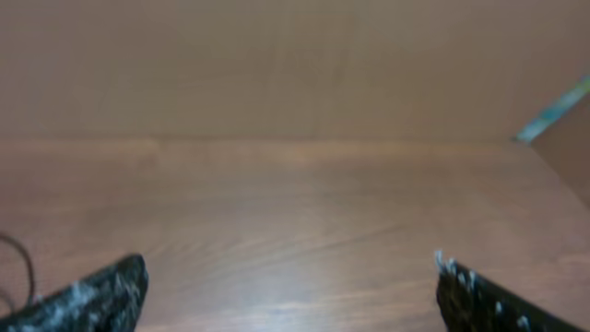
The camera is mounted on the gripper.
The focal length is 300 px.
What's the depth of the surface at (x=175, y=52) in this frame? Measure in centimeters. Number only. 51.9
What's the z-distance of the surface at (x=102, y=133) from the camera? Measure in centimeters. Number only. 61.8
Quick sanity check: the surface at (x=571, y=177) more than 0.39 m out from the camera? Yep
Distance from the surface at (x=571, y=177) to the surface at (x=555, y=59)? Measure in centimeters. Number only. 37.0
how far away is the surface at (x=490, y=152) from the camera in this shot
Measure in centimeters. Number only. 89.7
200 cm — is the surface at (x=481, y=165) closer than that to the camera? Yep
